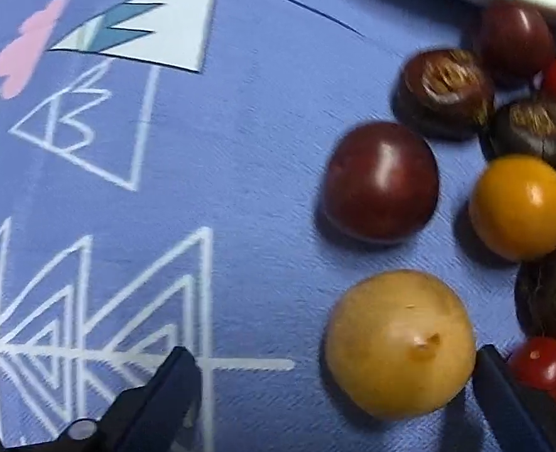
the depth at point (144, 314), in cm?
Approximately 13.5 cm.
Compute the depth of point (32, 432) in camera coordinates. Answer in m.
Approximately 0.123 m.
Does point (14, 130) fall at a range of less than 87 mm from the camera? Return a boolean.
False
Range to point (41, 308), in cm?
Approximately 13.9 cm.
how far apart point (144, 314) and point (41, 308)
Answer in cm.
Approximately 5.1 cm.
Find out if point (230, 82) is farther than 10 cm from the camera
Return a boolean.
True
